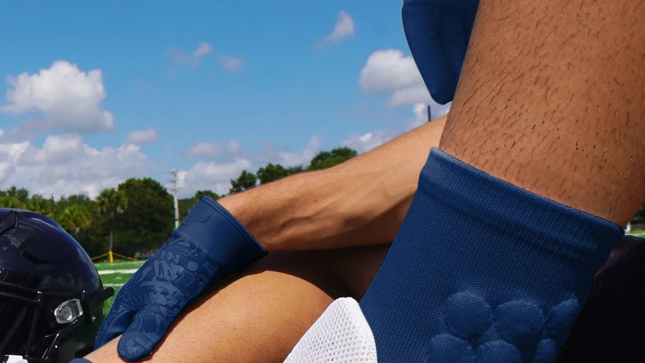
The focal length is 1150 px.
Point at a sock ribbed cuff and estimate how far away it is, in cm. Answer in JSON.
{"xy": [518, 211], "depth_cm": 52.5}
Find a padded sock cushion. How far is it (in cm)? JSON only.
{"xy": [475, 316], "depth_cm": 54.4}
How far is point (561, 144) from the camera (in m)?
0.514
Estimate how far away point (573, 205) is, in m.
0.522
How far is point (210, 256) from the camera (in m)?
0.839
